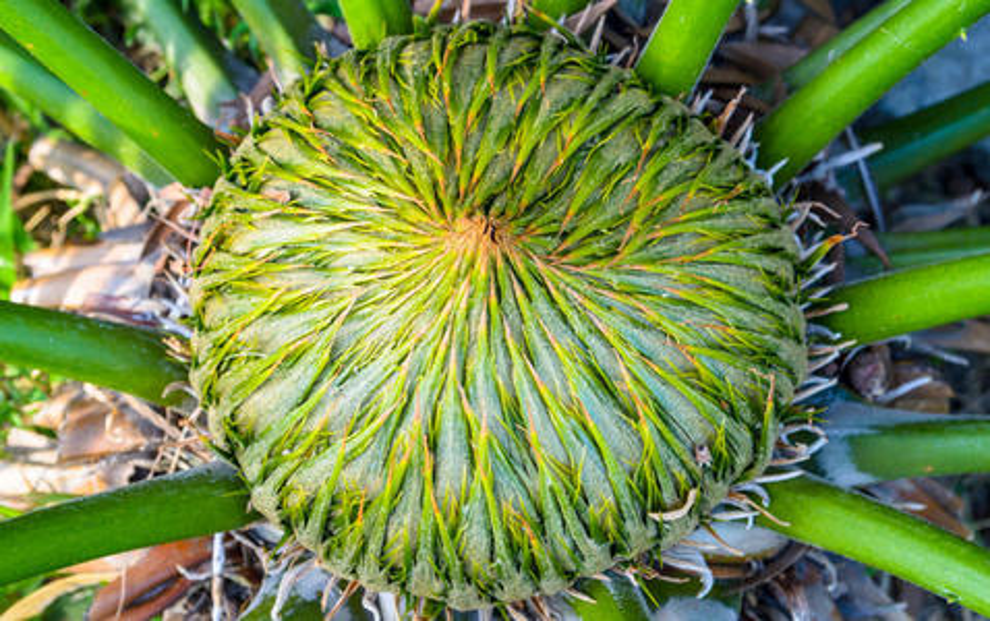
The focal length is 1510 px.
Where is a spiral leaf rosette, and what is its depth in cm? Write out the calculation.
Position in the image: (491, 317)
Edges: (193, 284), (802, 350)
Size in pixels = √((802 − 193)² + (350 − 284)²) = 613 px
Physical size ≈ 27.0 cm
Distance = focal length × physical size / size in pixels = 1510 × 27.0 / 613 = 66.5 cm
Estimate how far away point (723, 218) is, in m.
0.685
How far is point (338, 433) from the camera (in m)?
0.660
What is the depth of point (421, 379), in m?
0.647
